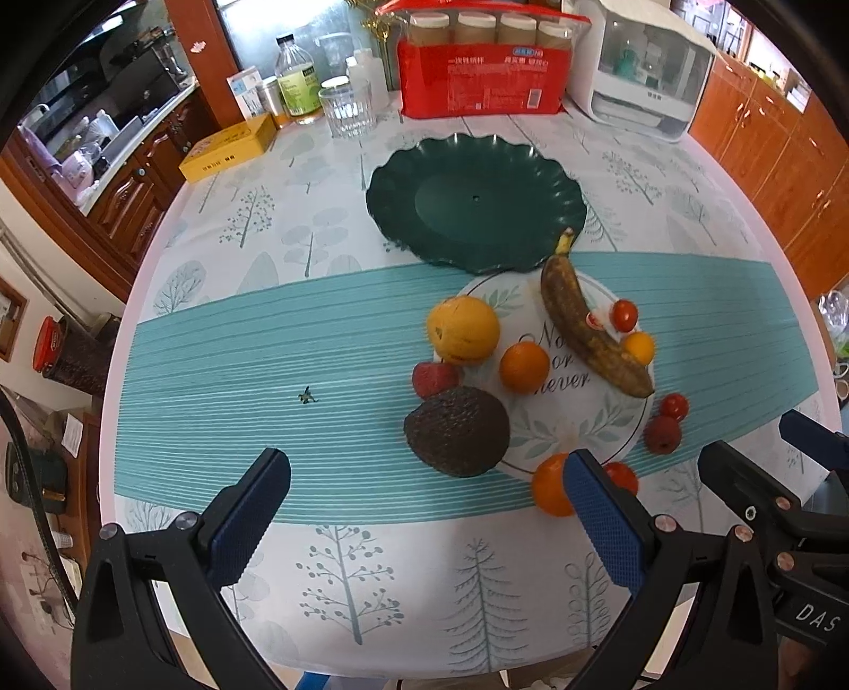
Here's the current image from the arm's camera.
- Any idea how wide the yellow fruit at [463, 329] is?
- 5.5 cm.
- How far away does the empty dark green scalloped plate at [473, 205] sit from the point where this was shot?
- 32.6 cm.
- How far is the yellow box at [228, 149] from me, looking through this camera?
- 40.6 cm.
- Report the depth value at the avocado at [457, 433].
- 19.0 cm.
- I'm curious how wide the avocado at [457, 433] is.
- 6.4 cm.
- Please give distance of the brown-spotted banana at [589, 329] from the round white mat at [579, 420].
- 7.2 cm.
